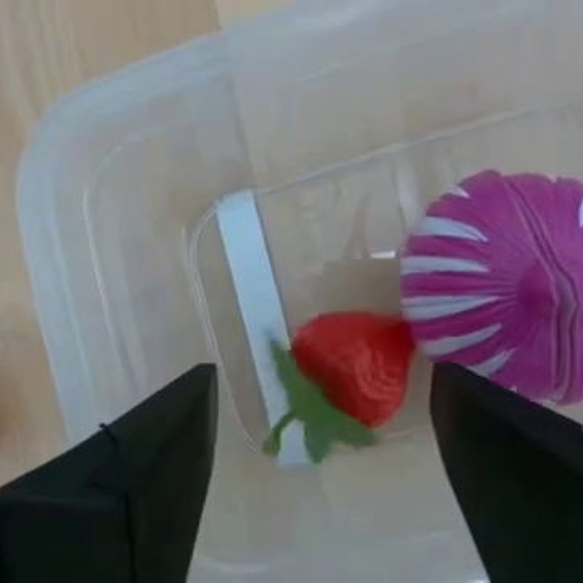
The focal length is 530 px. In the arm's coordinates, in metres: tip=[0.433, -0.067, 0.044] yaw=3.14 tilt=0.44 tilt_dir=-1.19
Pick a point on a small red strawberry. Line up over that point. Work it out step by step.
Small red strawberry: pixel (350, 365)
Where the gripper would land: (328, 373)
Gap right in the picture ≈ 0.005 m
Gap up in the picture ≈ 0.002 m
Picture right, in the arm's axes = (cos(yaw), sin(yaw)) = (cos(3.14), sin(3.14)) = (-1.000, 0.002)
Picture up, in the arm's axes = (-sin(yaw), cos(yaw)) = (-0.002, -1.000)
Move = gap right × picture right + gap up × picture up = 0.005 × (-1.000, 0.002) + 0.002 × (-0.002, -1.000) = (-0.005, -0.002) m
Goal = tip + move = (0.433, -0.067) + (-0.005, -0.002) = (0.428, -0.069) m
Length of the move = √((-0.005)² + (-0.002)²) = 0.005 m
Lined up before moving (within 0.02 m)? 0.005 < 0.02, so yes
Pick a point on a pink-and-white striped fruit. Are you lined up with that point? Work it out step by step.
Pink-and-white striped fruit: pixel (538, 284)
Where the gripper would land: (328, 373)
Gap right in the picture ≈ 0.044 m
Gap up in the picture ≈ 0.020 m
Picture right, in the arm's axes = (cos(yaw), sin(yaw)) = (cos(3.14), sin(3.14)) = (-1.000, 0.002)
Picture up, in the arm's axes = (-sin(yaw), cos(yaw)) = (-0.002, -1.000)
Move = gap right × picture right + gap up × picture up = 0.044 × (-1.000, 0.002) + 0.020 × (-0.002, -1.000) = (-0.044, -0.020) m
Goal = tip + move = (0.433, -0.067) + (-0.044, -0.020) = (0.389, -0.087) m
Length of the move = √((-0.044)² + (-0.020)²) = 0.048 m
Lined up (within 0.02 m)? 0.048 ≥ 0.02, so no
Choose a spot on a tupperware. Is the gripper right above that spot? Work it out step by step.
Tupperware: pixel (101, 243)
Where the gripper would land: (328, 373)
Gap right in the picture ≈ -0.075 m
Gap up in the picture ≈ 0.037 m
Picture right, in the arm's axes = (cos(yaw), sin(yaw)) = (cos(3.14), sin(3.14)) = (-1.000, 0.002)
Picture up, in the arm's axes = (-sin(yaw), cos(yaw)) = (-0.002, -1.000)
Move = gap right × picture right + gap up × picture up = -0.075 × (-1.000, 0.002) + 0.037 × (-0.002, -1.000) = (0.075, -0.037) m
Goal = tip + move = (0.433, -0.067) + (0.075, -0.037) = (0.508, -0.104) m
Length of the move = √(0.075² + (-0.037)²) = 0.084 m
Lined up (within 0.02 m)? 0.084 ≥ 0.02, so no
